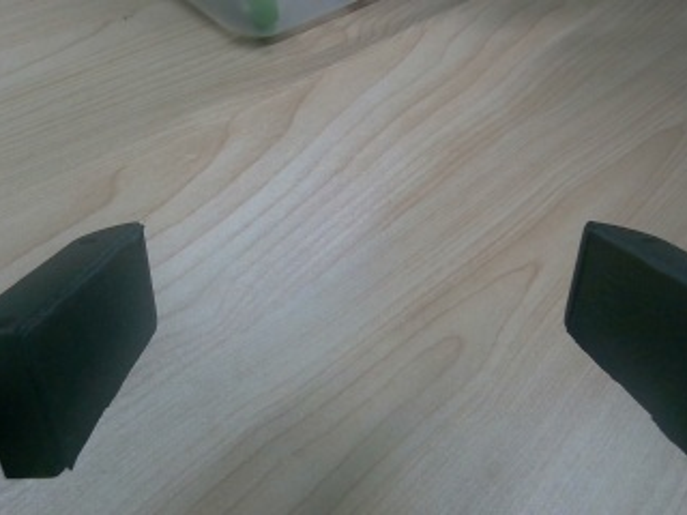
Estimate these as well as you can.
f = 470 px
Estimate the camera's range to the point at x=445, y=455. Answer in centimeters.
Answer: Somewhere near 13.3 centimeters.
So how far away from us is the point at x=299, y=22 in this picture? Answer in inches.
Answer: That's 9.6 inches.
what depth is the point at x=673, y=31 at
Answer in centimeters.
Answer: 31.8 centimeters from the camera.
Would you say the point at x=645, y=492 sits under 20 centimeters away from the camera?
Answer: Yes
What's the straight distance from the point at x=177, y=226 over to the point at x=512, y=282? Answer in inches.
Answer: Roughly 4.9 inches.
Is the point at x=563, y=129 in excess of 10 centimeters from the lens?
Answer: Yes
